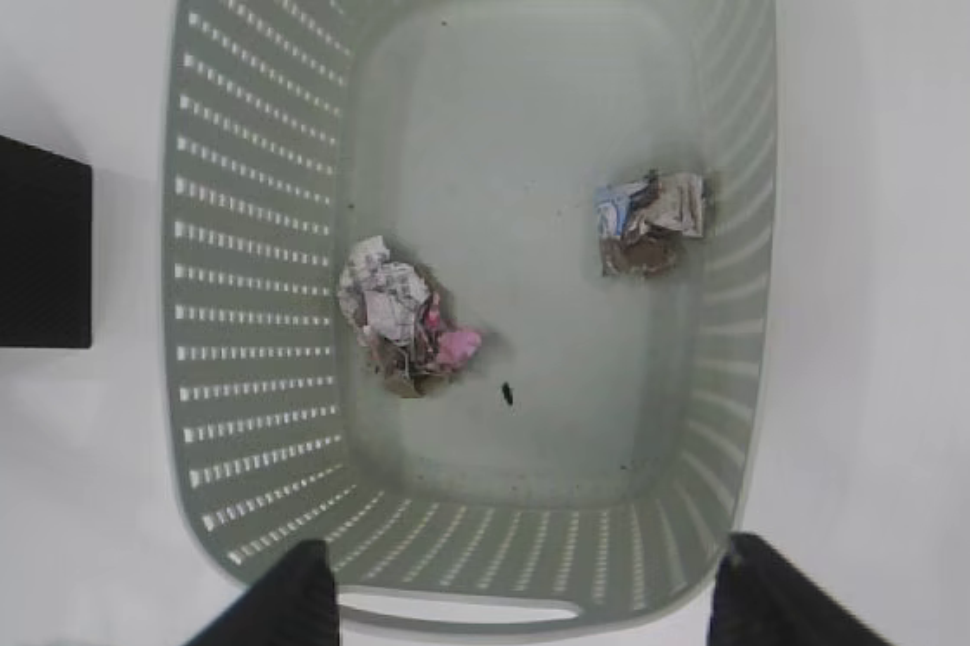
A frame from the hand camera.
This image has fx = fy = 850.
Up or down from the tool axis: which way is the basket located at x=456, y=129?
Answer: up
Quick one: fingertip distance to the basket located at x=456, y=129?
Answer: 8.8 in
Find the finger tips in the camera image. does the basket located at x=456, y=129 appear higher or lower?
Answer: higher
